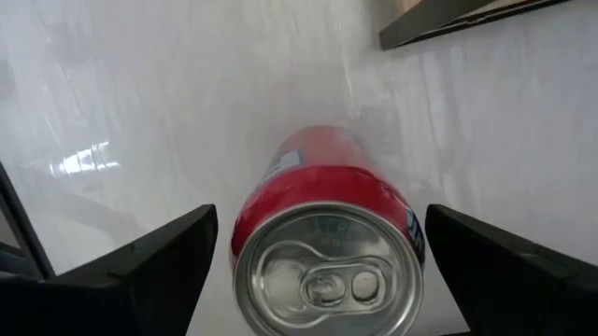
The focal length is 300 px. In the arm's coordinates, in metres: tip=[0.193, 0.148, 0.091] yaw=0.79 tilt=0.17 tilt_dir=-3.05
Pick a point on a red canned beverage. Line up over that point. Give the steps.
Red canned beverage: pixel (327, 244)
Going straight down, the gripper lands at: (325, 220)
Gap right in the picture ≈ 0.001 m
Gap up in the picture ≈ 0.002 m
Picture right, in the arm's axes = (cos(yaw), sin(yaw)) = (cos(0.79), sin(0.79)) = (0.704, 0.710)
Picture up, in the arm's axes = (-sin(yaw), cos(yaw)) = (-0.710, 0.704)
Move = gap right · picture right + gap up · picture up = 0.001 · (0.704, 0.710) + 0.002 · (-0.710, 0.704) = (-0.001, 0.002) m
Goal = tip + move = (0.193, 0.148) + (-0.001, 0.002) = (0.192, 0.150) m
Distance to move = √((-0.001)² + 0.002²) = 0.002 m
Lined up already (within 0.02 m)? 0.002 < 0.02, so yes
